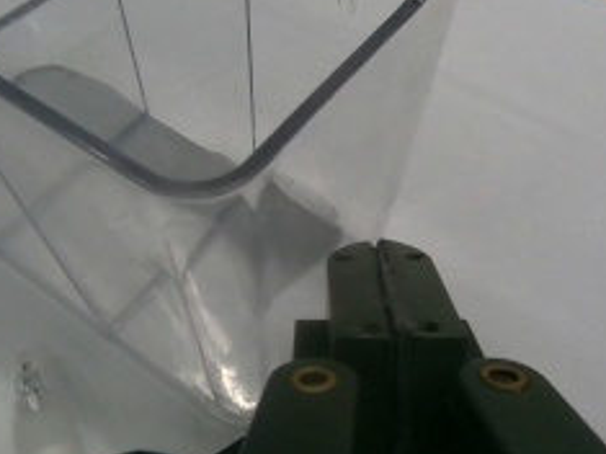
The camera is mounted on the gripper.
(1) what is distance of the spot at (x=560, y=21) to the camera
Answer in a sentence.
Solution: That's 8.4 inches.
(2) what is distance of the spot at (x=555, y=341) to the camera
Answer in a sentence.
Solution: That's 5.5 inches.
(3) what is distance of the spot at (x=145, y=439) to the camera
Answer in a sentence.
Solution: That's 4.8 inches.
